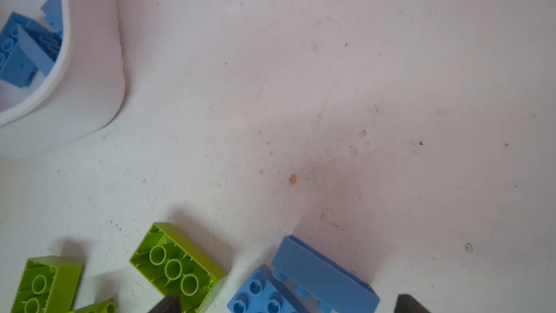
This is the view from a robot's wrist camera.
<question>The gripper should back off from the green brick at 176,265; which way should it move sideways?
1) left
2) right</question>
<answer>2)</answer>
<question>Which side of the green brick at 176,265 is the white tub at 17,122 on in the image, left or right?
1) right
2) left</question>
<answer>2)</answer>
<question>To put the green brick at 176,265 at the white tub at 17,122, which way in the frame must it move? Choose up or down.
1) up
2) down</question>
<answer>1)</answer>
